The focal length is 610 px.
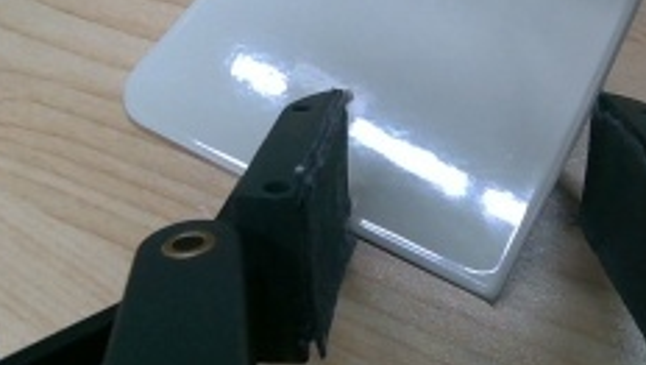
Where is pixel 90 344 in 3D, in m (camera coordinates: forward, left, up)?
(0.068, 0.023, -0.016)

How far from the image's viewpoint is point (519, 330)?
3.88 inches

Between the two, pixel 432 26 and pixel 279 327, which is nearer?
pixel 279 327

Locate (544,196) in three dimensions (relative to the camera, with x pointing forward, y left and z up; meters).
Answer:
(0.106, -0.040, -0.003)

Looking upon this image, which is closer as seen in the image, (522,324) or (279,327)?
(279,327)

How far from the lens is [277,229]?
0.233 ft

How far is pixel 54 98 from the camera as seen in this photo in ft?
0.439

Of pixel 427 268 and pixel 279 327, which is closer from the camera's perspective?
pixel 279 327

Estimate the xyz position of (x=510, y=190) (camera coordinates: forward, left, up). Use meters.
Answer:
(0.108, -0.034, -0.002)

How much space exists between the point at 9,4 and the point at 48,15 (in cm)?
1.1

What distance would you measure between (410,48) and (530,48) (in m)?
0.025

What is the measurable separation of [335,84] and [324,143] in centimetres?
4.4

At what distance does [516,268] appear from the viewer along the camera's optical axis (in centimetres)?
10.3

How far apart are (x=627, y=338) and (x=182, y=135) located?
89mm

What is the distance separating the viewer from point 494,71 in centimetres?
11.9

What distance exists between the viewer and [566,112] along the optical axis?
112mm

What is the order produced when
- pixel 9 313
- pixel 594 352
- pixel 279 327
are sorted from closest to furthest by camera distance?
pixel 279 327
pixel 594 352
pixel 9 313

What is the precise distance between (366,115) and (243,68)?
2.9 centimetres

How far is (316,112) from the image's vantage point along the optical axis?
90 mm

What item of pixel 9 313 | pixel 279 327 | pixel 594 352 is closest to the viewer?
pixel 279 327

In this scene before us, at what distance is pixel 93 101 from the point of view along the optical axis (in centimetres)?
13.2

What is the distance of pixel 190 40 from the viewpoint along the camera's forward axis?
135 millimetres
